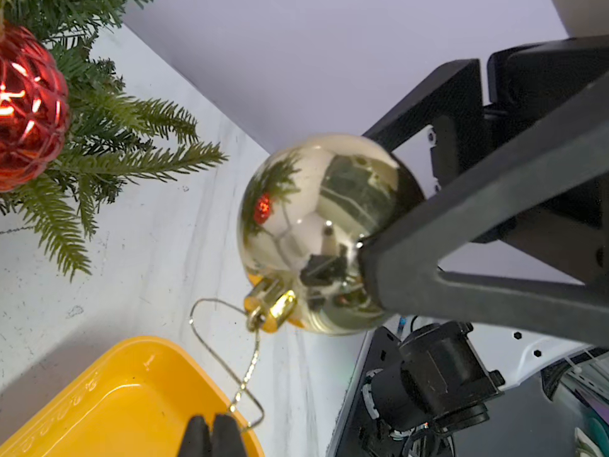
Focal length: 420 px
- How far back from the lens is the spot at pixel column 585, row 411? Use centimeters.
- ~78.7 centimeters.
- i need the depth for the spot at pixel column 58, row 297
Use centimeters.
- ~37.4 centimeters.
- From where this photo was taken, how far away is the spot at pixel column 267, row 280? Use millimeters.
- ~120 millimeters.
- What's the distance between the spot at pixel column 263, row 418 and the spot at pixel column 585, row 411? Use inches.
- ~23.4 inches.
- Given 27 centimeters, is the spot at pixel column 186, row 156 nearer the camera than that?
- Yes.
